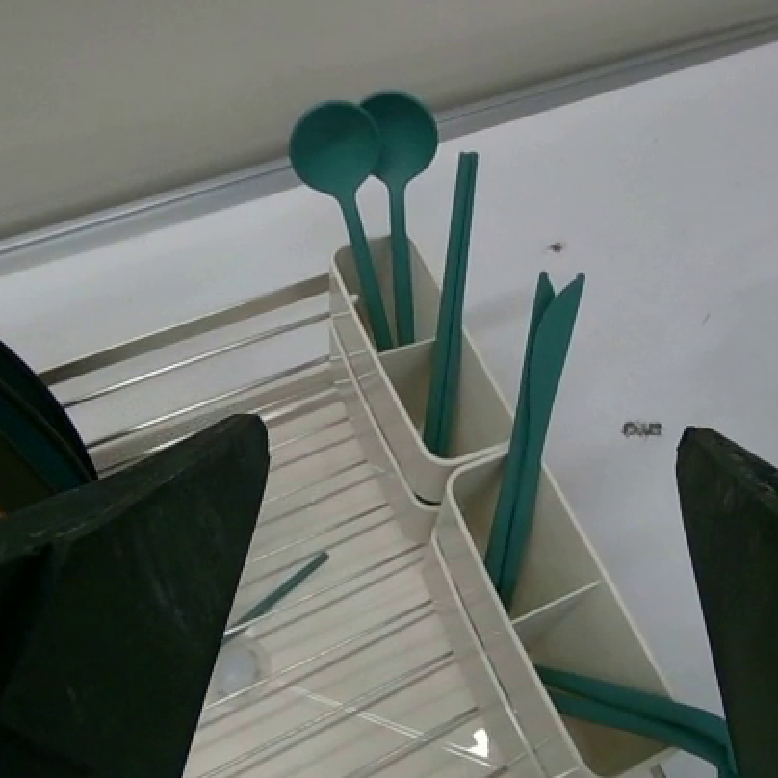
Input: distance from camera to the straight teal handle at pixel column 501, row 509?
Options: 12.6 in | 2.8 in | 5.9 in
Output: 12.6 in
Input: distance from camera to the teal utensil handle at pixel column 359, row 245?
Options: 14.2 in | 21.7 in
Output: 14.2 in
